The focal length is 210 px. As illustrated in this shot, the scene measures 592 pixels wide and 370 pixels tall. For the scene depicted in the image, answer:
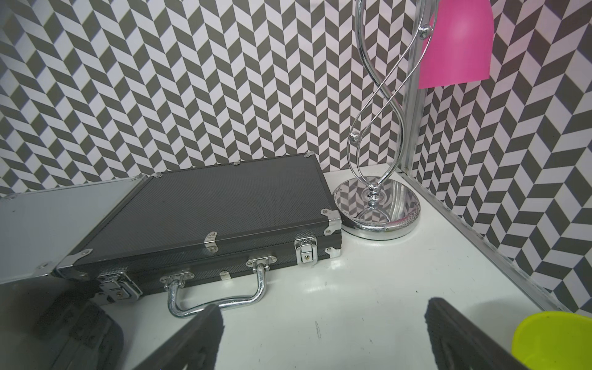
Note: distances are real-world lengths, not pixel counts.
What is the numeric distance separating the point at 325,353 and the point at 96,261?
274 mm

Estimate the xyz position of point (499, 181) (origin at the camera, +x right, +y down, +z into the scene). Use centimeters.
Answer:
(31.9, -1.2, 33.1)

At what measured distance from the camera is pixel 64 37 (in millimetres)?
366

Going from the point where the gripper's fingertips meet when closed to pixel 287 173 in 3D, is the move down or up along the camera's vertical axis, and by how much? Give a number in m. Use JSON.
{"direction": "up", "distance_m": 0.078}

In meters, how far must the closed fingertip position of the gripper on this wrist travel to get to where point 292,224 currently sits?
0.179

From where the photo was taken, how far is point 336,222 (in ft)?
0.899

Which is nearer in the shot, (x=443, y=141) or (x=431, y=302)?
(x=431, y=302)

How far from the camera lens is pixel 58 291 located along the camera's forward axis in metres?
0.186

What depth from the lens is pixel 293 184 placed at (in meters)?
0.361

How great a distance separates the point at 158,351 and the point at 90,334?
20.3cm

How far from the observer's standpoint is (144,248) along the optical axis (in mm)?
252

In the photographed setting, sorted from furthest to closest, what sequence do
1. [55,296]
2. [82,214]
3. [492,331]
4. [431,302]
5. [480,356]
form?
[82,214] > [492,331] > [55,296] > [431,302] > [480,356]

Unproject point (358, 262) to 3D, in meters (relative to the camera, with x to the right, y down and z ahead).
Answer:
(0.085, 0.099, 0.303)

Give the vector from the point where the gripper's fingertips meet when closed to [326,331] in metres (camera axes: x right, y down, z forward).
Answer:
(0.029, 0.096, 0.133)

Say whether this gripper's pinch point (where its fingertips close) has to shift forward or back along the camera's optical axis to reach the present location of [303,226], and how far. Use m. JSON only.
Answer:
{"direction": "forward", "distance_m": 0.174}

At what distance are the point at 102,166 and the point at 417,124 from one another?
2.454 ft

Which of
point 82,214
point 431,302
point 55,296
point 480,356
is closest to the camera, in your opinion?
point 480,356

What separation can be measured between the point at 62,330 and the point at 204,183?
0.247 metres

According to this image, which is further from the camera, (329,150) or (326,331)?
(329,150)

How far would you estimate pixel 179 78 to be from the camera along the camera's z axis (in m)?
0.421

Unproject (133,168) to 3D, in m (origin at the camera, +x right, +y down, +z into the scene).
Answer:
(-0.401, -0.047, 0.497)

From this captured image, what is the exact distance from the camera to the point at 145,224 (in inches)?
11.42

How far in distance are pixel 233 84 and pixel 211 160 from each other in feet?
0.569

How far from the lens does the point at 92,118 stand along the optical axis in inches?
17.06

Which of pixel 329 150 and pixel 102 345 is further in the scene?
pixel 329 150

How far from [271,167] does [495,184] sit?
39.0 centimetres

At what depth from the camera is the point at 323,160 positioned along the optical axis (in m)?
0.545
